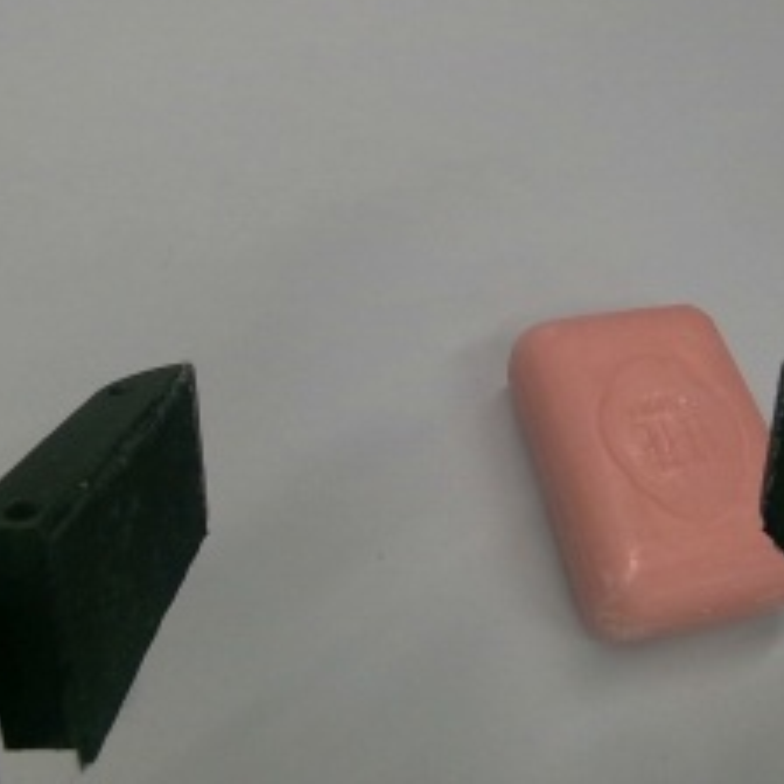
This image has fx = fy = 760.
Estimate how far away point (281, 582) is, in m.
0.180
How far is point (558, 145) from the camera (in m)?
0.266
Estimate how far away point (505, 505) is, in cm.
19.3
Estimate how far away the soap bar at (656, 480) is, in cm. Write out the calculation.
Physical size: about 7.7 cm
Opposite edges: (611, 312), (696, 629)
Size in pixels = sqrt((696 - 611)^2 + (629 - 312)^2) = 328 px
Depth = focal length * physical size / size in pixels = 760 * 7.7 / 328 = 17.8 cm
